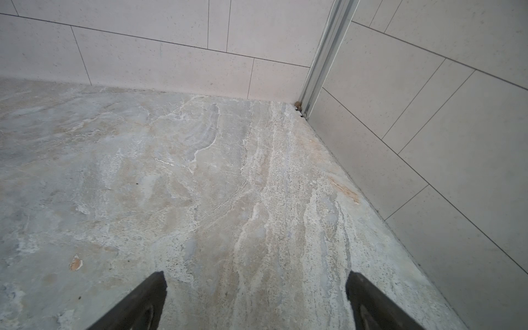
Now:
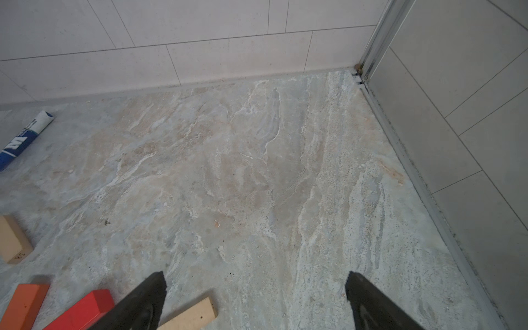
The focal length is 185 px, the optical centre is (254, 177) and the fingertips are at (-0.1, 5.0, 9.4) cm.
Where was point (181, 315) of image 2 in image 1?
out of view
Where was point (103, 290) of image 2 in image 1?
out of view
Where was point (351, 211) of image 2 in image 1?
[307, 234]
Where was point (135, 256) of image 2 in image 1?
out of view
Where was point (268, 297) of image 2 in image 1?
out of view
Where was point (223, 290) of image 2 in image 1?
out of view
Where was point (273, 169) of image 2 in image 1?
[202, 180]
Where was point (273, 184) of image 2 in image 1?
[199, 198]
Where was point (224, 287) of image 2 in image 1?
out of view
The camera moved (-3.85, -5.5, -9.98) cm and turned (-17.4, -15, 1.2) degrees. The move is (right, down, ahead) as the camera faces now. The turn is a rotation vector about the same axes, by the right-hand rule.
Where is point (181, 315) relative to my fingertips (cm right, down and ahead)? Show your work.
Same point in image 1: out of view, so can't triangulate
Estimated depth ≈ 24.1 cm
Right of the camera ≈ -9.5 cm
Down from the camera ≈ 16.8 cm
From the fingertips = (right, down, depth) - fingertips = (-9.5, 16.8, 24.1) - (-0.1, 5.0, 9.4) = (-9.4, 11.8, 14.7) cm
Would closing now pinch that exact spot? no
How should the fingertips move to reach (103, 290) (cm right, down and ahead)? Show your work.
Same point in image 1: out of view, so can't triangulate
Estimated depth ≈ 24.5 cm
Right of the camera ≈ -20.1 cm
Down from the camera ≈ 13.9 cm
From the fingertips = (right, down, depth) - fingertips = (-20.1, 13.9, 24.5) - (-0.1, 5.0, 9.4) = (-20.0, 8.9, 15.1) cm
Would closing now pinch that exact spot? no
